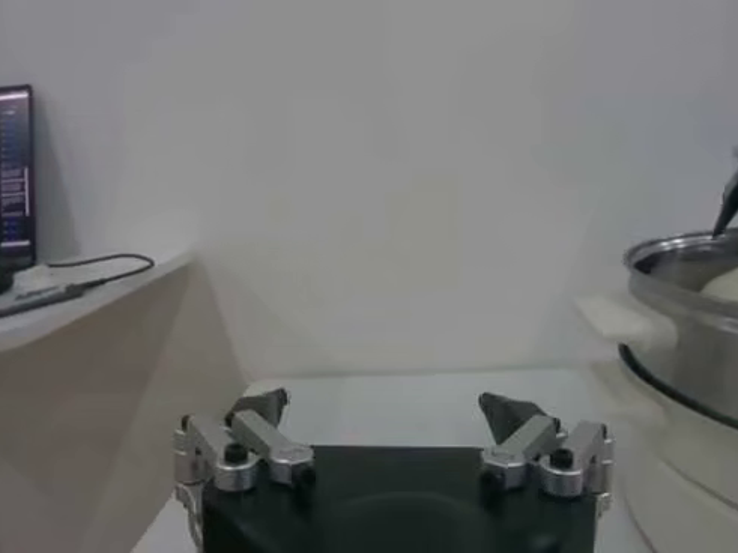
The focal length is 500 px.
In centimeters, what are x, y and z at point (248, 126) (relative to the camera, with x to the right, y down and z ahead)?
(-15.7, -19.4, 64.2)

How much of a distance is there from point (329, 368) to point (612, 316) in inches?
17.74

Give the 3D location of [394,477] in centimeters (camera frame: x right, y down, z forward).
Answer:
(0.8, 6.1, 15.1)

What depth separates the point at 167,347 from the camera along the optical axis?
0.731 m

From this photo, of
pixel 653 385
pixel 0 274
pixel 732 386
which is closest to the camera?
pixel 732 386

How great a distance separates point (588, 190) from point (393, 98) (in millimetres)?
271

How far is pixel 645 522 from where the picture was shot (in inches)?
14.22

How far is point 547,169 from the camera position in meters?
0.620

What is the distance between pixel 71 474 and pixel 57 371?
17.9cm

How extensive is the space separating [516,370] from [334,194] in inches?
13.49

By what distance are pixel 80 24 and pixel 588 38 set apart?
2.087 feet

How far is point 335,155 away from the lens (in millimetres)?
640

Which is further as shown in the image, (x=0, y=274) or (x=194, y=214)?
(x=194, y=214)

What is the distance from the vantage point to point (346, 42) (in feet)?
1.987

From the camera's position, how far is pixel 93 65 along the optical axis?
645 mm

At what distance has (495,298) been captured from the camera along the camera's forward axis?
0.667 metres

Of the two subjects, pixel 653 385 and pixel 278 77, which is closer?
pixel 653 385

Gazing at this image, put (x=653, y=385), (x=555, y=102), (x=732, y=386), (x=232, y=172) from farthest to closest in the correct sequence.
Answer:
(x=232, y=172)
(x=555, y=102)
(x=653, y=385)
(x=732, y=386)

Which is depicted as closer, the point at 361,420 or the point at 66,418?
the point at 361,420

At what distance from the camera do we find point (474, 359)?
2.269 feet

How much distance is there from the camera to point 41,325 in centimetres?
40.3

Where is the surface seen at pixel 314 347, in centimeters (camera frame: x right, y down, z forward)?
(-7.8, 10.2, 71.0)

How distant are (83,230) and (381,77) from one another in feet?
1.542
